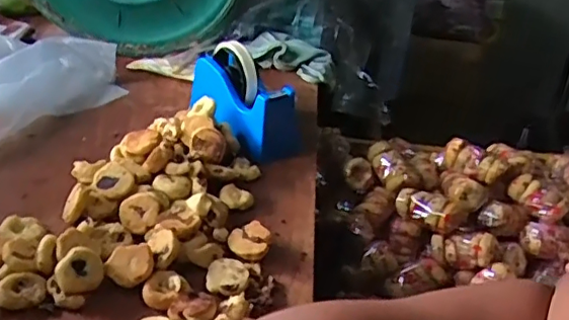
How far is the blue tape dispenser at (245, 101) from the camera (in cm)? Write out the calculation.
Edges: (198, 58), (300, 148)
Physical size: about 16.9 cm
Apparent size = sqrt((300 - 198)^2 + (148 - 58)^2) = 136 px
Focal length: about 590 px
Depth = focal length * physical size / apparent size = 590 * 16.9 / 136 = 73.3 cm
